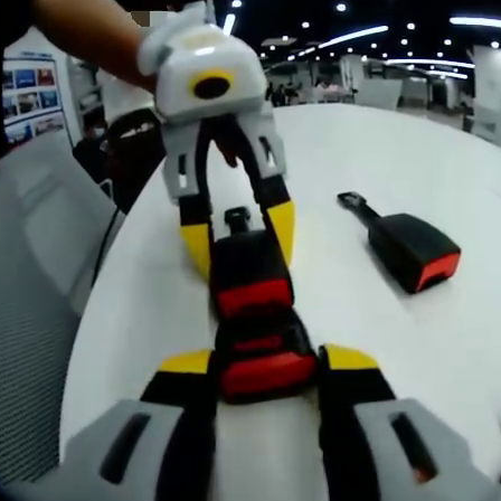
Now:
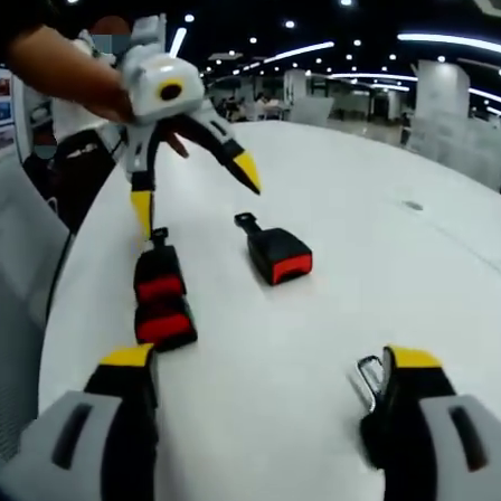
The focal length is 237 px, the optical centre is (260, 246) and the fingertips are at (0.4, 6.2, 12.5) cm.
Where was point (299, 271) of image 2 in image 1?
[443, 274]
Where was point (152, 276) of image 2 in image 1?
[241, 281]
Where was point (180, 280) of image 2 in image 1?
[287, 283]
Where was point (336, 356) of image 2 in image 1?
[496, 396]
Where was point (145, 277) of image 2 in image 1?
[230, 281]
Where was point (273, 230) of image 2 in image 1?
[399, 217]
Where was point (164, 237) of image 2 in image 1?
[245, 220]
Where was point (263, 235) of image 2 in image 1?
[387, 223]
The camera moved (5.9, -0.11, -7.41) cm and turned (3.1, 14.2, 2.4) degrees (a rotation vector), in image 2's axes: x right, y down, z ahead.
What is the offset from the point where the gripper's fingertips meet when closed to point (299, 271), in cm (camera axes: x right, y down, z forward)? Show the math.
Same point in image 1: (443, 274)
Lens distortion: too large to triangulate
Estimated depth: about 23.5 cm
Right of the camera = (x - centre x) * depth / focal length = (299 - 260) * 23.5 / 237 = 3.9 cm
Down from the camera = (y - centre y) * depth / focal length = (271 - 246) * 23.5 / 237 = 2.5 cm
Offset = (right, down, depth) - fingertips = (3.9, 2.5, 23.5) - (0.4, 6.2, 12.5) = (3.5, -3.7, 11.0) cm
Between the fingers? no
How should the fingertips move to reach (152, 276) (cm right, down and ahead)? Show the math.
Same point in image 1: (241, 281)
Lens distortion: too large to triangulate
Estimated depth: about 20.3 cm
Right of the camera: about -10.1 cm
Down from the camera: about 2.8 cm
Offset = (right, down, depth) - fingertips = (-10.1, 2.8, 20.3) - (0.4, 6.2, 12.5) = (-10.5, -3.4, 7.8) cm
Between the fingers? no
